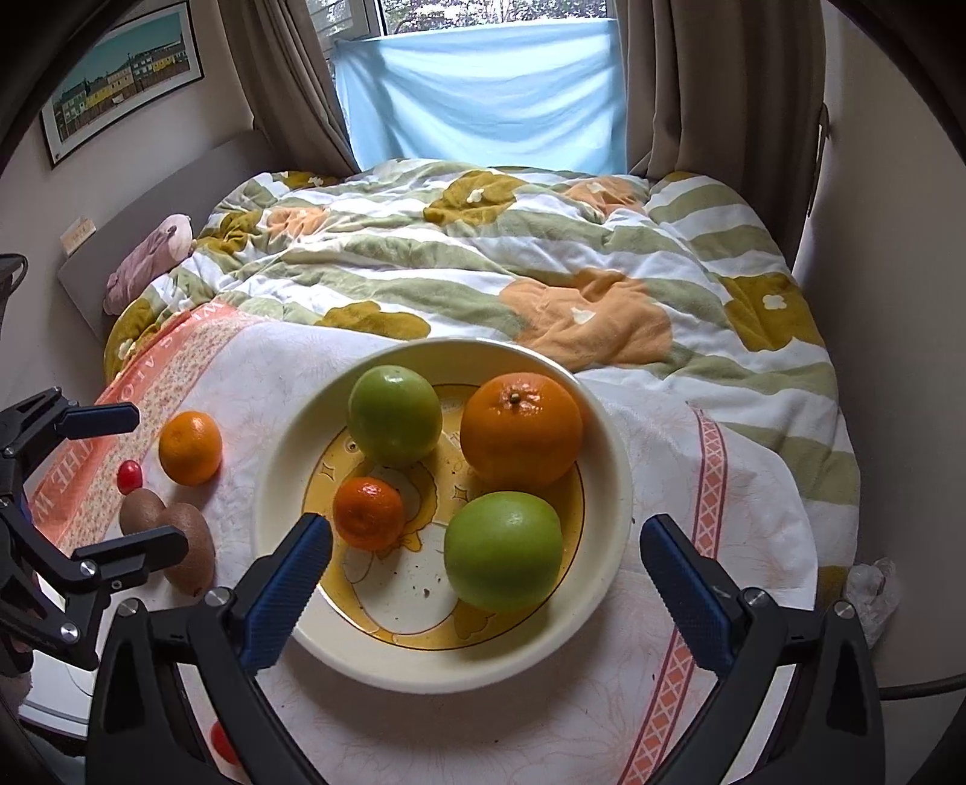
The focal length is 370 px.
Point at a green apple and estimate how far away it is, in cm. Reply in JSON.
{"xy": [395, 414], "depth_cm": 17.9}
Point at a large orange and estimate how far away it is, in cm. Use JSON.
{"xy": [519, 429], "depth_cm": 16.1}
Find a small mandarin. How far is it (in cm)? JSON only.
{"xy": [368, 514], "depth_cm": 16.2}
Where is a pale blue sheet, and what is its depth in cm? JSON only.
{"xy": [483, 102], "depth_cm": 98.5}
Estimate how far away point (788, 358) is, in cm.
40.1
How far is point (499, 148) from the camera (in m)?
1.110
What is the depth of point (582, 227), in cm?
61.8
